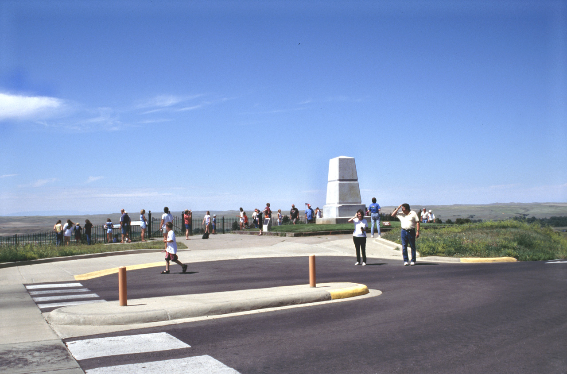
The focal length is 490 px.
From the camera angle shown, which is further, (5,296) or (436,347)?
(5,296)

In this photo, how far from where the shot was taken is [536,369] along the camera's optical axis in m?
4.98

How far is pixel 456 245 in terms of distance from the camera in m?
17.8

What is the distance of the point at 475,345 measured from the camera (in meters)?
5.86

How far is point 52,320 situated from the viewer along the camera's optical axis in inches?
300

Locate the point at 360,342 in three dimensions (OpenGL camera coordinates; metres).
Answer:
(0.95, -1.90, -6.05)

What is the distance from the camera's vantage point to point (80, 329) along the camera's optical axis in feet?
23.2

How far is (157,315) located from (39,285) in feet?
21.9

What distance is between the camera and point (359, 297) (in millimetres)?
9523

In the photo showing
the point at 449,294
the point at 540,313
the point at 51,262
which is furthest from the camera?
the point at 51,262

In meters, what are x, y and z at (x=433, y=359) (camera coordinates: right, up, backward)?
(1.62, -1.86, -5.32)

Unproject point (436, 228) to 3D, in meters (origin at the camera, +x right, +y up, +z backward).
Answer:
(8.42, -2.28, -27.11)

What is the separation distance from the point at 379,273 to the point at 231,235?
17.2 meters

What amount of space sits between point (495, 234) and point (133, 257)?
15.4m

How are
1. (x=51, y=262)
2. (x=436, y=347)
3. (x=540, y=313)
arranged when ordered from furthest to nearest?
(x=51, y=262)
(x=540, y=313)
(x=436, y=347)

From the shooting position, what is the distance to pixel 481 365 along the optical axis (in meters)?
5.14

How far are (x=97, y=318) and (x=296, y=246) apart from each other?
14412 millimetres

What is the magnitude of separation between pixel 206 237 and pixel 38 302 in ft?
53.9

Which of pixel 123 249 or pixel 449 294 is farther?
pixel 123 249

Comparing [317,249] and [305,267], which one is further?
[317,249]

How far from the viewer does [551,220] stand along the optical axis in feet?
138

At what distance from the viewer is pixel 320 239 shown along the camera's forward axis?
76.9ft

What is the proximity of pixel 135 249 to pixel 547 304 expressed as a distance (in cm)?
1568
